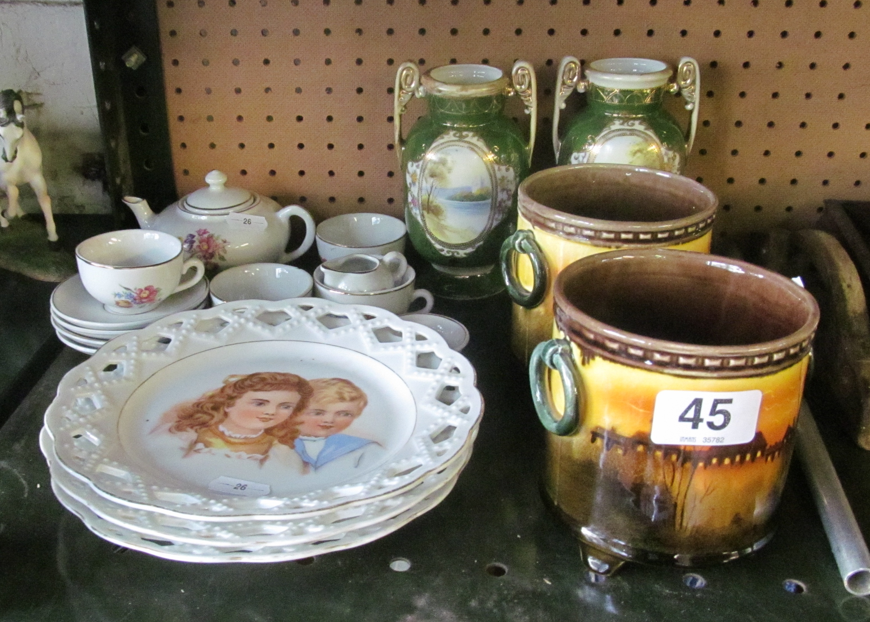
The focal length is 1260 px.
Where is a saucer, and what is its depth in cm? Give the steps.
Position in the image: (98, 318)
Opposite edges: (51, 309), (204, 298)
Span in the image = sqrt((204 - 51)^2 + (309 - 298)^2) = 153 px
Real span: about 10.0 cm
Distance = focal length * real span / span in the image = 1260 * 10.0 / 153 = 82.4 cm
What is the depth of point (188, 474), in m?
0.68
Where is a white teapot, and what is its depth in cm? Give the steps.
Position in the image: (226, 224)
Opposite edges: (127, 205), (313, 238)
Span in the image = sqrt((313 - 127)^2 + (238 - 205)^2) = 189 px
Real span: about 13.2 cm
Distance = focal length * real span / span in the image = 1260 * 13.2 / 189 = 88.0 cm
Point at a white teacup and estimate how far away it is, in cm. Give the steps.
Position in the image: (134, 269)
Opposite edges: (78, 268), (204, 270)
Span in the image = sqrt((204 - 78)^2 + (270 - 268)^2) = 126 px
Real span: about 8.2 cm
Distance = focal length * real span / span in the image = 1260 * 8.2 / 126 = 82.0 cm
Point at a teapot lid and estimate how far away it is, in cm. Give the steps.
Position in the image: (219, 195)
Opposite edges: (187, 195), (255, 197)
Span in the image = sqrt((255 - 187)^2 + (197 - 195)^2) = 68 px
Real span: about 4.8 cm
Distance = focal length * real span / span in the image = 1260 * 4.8 / 68 = 88.9 cm
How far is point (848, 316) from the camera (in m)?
0.76
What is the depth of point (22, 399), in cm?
78.7
